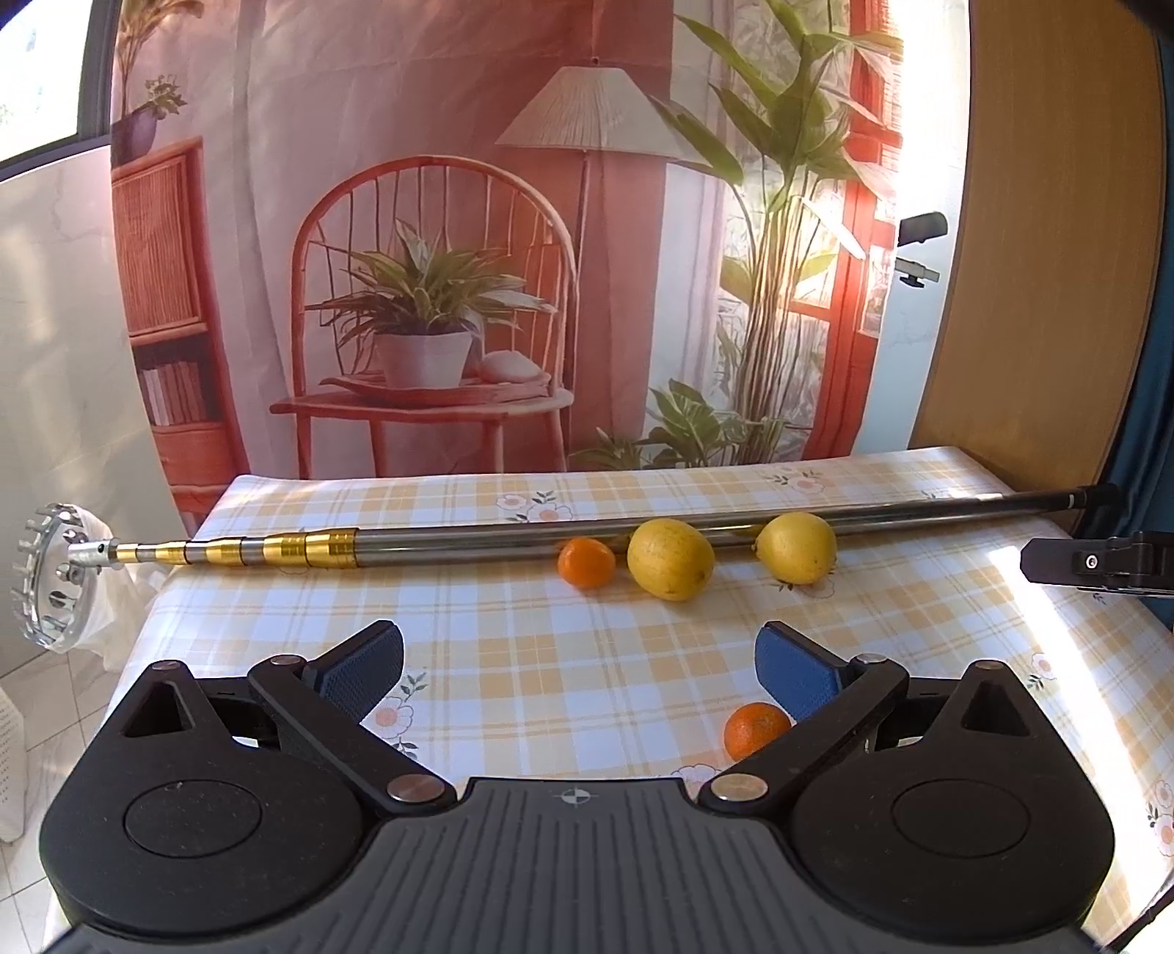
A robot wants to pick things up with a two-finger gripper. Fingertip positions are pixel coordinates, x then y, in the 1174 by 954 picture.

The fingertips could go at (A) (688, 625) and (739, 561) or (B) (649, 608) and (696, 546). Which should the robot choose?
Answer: B

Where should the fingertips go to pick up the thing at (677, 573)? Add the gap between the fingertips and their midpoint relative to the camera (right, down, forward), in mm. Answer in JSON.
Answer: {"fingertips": [[617, 551], [723, 583]], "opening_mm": 79, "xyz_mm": [65, 50, 378]}

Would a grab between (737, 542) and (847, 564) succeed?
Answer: Yes

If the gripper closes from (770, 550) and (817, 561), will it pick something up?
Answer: No

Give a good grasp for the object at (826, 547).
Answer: [[740, 542], [846, 569]]

